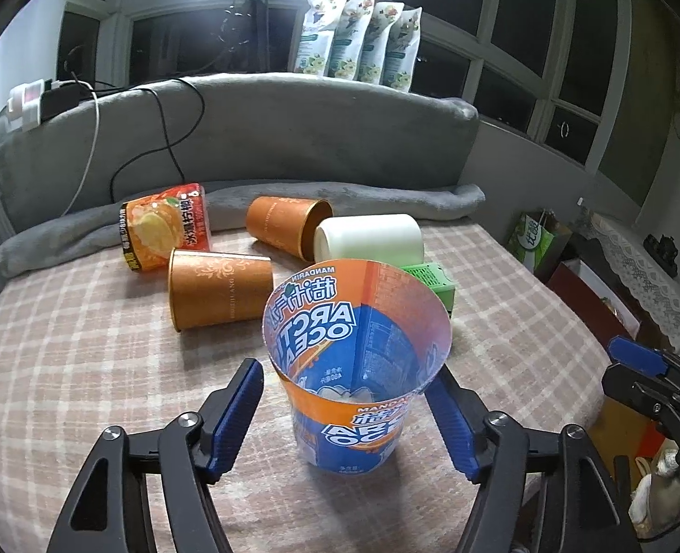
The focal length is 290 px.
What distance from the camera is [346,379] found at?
5.91 inches

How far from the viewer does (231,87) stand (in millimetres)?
276

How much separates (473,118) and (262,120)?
0.359 metres

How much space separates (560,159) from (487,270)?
555 mm

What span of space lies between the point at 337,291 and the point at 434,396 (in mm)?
63

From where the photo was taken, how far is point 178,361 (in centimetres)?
19.9

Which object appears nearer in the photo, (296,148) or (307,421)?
(307,421)

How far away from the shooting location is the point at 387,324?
13.3cm

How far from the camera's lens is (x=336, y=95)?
0.330m

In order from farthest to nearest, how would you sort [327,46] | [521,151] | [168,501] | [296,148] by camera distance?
[521,151], [327,46], [296,148], [168,501]

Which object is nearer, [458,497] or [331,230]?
[458,497]

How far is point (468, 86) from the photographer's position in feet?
3.654

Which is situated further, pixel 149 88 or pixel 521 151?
pixel 521 151

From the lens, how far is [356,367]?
0.148 m

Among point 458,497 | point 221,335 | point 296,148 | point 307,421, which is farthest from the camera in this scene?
point 296,148

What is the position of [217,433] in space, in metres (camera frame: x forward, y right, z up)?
(0.068, -0.036, -0.045)

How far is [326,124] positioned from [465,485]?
16.86 inches

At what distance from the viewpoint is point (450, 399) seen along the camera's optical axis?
0.084 metres

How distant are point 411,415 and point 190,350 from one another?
186 millimetres

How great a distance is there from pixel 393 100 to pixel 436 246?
8.99 inches

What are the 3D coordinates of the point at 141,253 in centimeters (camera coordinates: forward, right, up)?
(23.3, -19.8, 2.5)

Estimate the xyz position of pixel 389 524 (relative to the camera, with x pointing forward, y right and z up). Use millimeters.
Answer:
(126, 31, -155)

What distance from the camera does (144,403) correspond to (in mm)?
163
